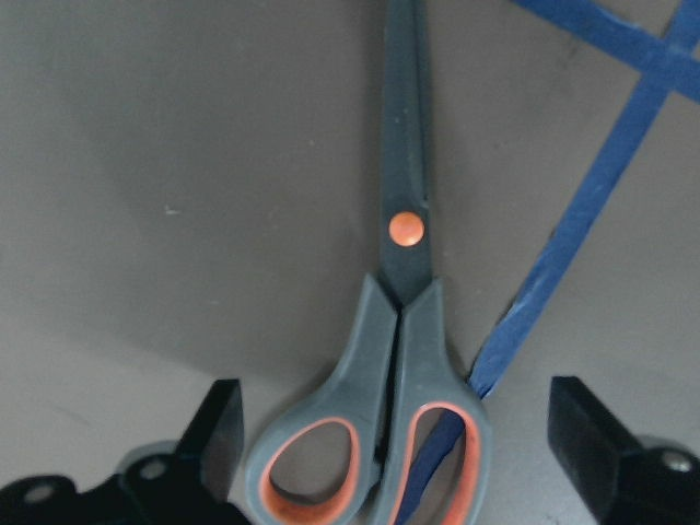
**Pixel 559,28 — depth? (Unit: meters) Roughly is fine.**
0.15 meters

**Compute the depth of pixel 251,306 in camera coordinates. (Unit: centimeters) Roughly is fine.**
16 centimeters

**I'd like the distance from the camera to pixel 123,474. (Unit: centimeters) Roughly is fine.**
9 centimeters

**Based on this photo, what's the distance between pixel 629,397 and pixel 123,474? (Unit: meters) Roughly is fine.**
0.16 meters

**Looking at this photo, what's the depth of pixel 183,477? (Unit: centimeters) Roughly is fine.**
9 centimeters

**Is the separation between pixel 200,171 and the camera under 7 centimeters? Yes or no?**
No

